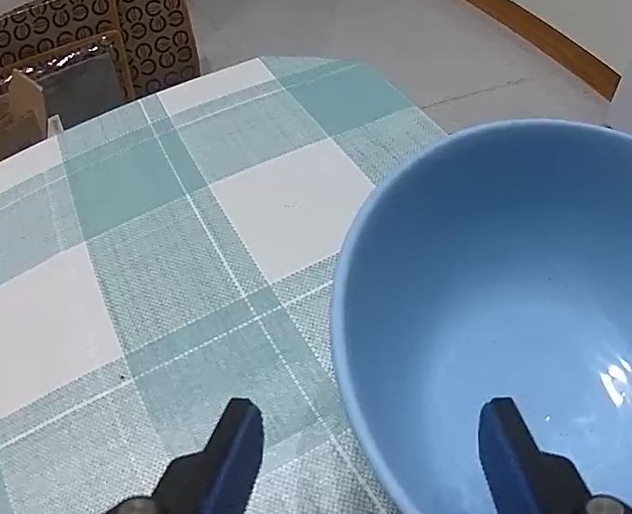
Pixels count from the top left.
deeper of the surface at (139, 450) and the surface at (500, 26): The surface at (500, 26).
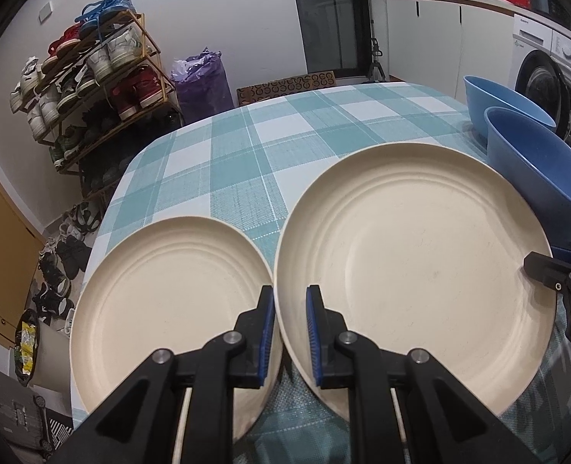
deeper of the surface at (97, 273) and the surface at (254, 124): The surface at (254, 124).
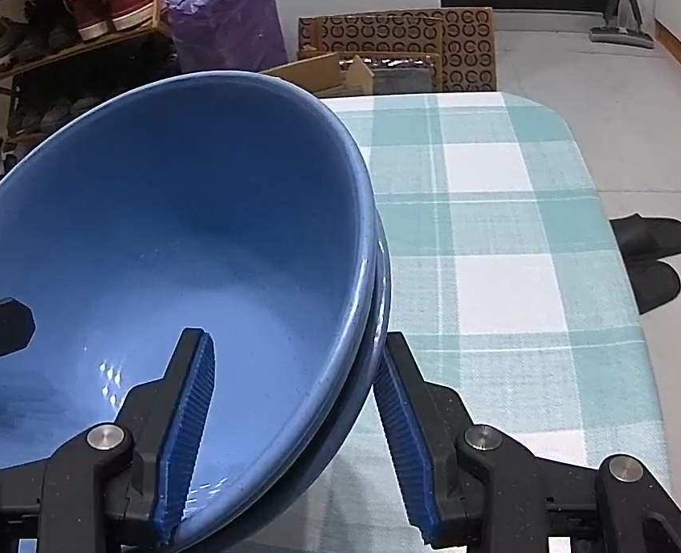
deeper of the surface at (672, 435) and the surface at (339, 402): The surface at (672, 435).
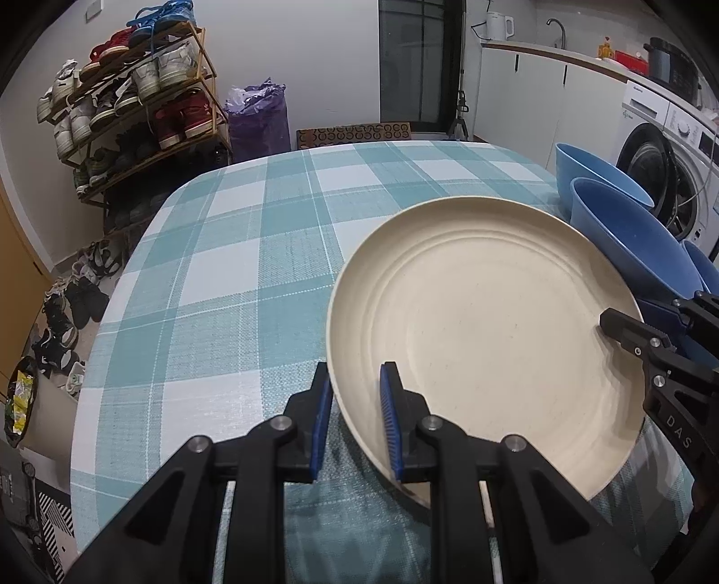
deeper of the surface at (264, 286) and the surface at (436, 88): The surface at (436, 88).
